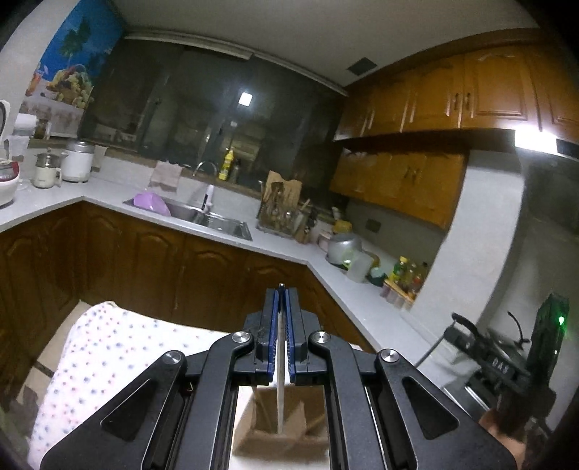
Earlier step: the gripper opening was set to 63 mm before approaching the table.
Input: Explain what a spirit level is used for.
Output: A spirit level is used to check whether a surface is perfectly horizontal or vertical.
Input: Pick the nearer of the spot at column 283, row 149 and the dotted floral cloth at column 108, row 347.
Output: the dotted floral cloth at column 108, row 347
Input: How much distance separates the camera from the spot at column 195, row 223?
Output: 1.20 metres
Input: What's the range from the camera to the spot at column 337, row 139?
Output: 1.71 metres
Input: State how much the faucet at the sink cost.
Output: I can't tell what the faucet cost from a photo.
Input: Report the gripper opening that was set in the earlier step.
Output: The gripper opening was set to 63 mm.
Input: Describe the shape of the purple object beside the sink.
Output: Rounded, like a dome
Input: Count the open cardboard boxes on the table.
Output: There is one open cardboard box on the table.
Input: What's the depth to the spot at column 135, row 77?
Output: 1.28 metres
